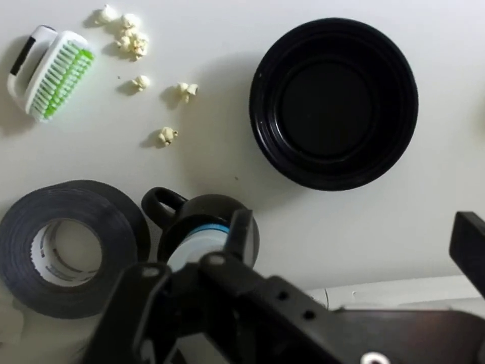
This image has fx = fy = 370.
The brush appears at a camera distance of forty centimetres.
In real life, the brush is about ten centimetres long.
